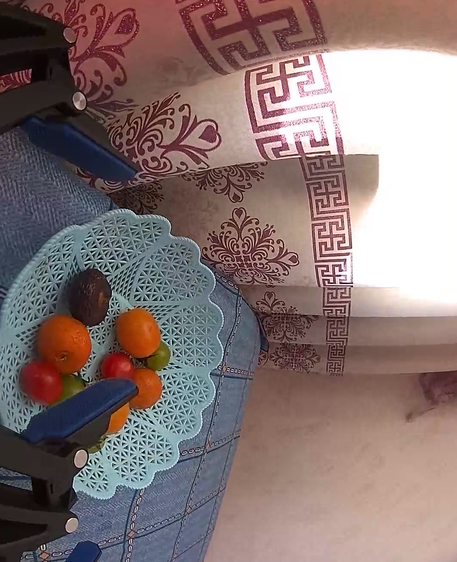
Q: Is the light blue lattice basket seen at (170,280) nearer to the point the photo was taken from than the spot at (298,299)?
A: Yes.
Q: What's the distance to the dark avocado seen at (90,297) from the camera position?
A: 157 mm.
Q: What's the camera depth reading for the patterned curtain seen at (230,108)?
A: 130 mm.
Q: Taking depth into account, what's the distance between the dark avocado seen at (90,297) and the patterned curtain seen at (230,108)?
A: 147 mm.
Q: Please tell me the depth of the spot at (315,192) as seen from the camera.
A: 298 mm.
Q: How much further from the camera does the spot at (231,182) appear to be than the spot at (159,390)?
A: 110 mm.
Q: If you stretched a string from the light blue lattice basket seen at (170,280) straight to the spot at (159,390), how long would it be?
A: 100 mm.
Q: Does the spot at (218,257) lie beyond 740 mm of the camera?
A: No.
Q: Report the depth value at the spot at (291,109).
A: 118 mm.
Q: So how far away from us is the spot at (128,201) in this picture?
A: 390 mm.
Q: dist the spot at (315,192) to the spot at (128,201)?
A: 282 mm.
